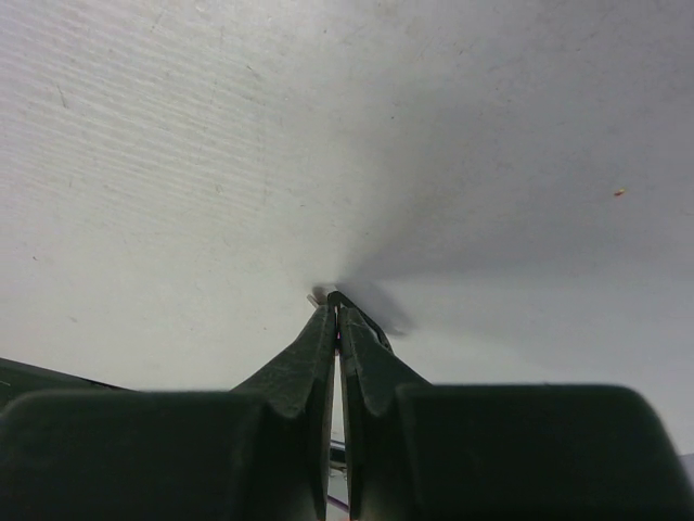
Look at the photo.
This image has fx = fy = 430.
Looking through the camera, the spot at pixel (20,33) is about 0.099 metres away.
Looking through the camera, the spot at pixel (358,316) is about 0.130 metres away.
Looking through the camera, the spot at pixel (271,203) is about 0.135 metres away.
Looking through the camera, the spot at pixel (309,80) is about 0.101 metres away.
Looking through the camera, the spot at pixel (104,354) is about 0.253 metres away.
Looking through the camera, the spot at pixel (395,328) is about 0.188 metres away.
